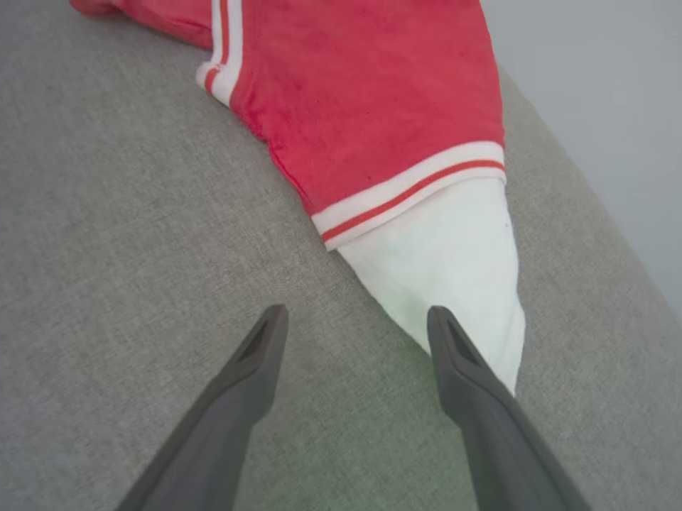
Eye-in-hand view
Say the depth of the white panel located at (453, 270).
A: 14 centimetres B: 8 centimetres
=> A
Determine whether the spot at pixel (55, 392) is positioned farther from the camera than the spot at pixel (62, 64).
A: No B: Yes
=> A
I'm wondering how far the white panel located at (453, 270) is from the spot at pixel (62, 64).
A: 29 centimetres B: 18 centimetres
=> B
Find the distance between the spot at pixel (369, 54) and the camera.
A: 31 centimetres B: 16 centimetres
=> B
What's the distance from my viewpoint to the spot at pixel (134, 161)?
A: 24 centimetres B: 14 centimetres C: 39 centimetres
=> B
Let me check the distance from the spot at pixel (134, 161) to the spot at pixel (369, 54).
A: 3 centimetres B: 11 centimetres C: 6 centimetres D: 1 centimetre
=> B
